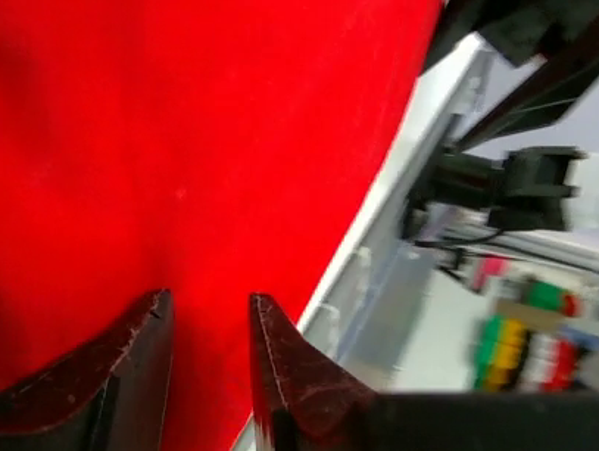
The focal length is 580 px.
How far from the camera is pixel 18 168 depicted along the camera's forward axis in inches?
4.03

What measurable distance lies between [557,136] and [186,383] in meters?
0.902

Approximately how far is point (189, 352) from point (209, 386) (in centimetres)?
1.5

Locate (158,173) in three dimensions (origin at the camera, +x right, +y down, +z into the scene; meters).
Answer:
(-0.036, -0.013, 0.143)

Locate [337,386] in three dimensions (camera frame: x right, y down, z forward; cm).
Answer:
(0.6, 2.4, 8.6)

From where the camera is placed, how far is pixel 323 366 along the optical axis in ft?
0.313

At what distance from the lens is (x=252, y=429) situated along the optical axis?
348 mm

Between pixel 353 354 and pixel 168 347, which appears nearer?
pixel 168 347

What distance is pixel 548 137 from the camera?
948 mm

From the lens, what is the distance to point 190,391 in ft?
0.566

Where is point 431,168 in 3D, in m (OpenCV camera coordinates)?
(0.140, -0.060, 0.645)

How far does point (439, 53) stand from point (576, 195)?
300mm

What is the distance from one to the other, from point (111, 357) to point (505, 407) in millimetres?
74

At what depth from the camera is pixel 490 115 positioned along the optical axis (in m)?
0.356

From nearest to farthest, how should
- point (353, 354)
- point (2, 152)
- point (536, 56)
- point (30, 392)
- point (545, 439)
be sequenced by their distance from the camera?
point (545, 439), point (30, 392), point (2, 152), point (536, 56), point (353, 354)

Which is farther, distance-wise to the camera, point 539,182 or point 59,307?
point 539,182

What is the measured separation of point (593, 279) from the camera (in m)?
0.939

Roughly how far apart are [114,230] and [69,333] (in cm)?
2.6

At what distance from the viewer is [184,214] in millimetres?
158

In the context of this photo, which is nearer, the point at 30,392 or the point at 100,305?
the point at 30,392

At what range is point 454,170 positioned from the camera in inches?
26.16

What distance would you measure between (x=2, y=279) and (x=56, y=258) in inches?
0.56

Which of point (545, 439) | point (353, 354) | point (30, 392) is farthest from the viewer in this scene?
point (353, 354)
